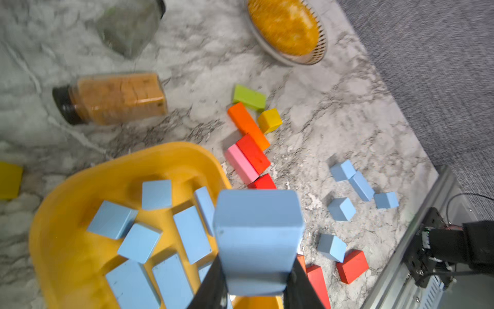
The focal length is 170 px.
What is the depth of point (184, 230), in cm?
21.1
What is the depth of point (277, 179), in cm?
30.0
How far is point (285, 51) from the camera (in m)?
0.35
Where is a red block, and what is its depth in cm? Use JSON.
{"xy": [354, 266], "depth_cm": 29.8}
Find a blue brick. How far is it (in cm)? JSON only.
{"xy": [141, 239], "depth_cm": 18.3}
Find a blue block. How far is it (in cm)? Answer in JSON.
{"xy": [259, 225], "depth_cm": 5.6}
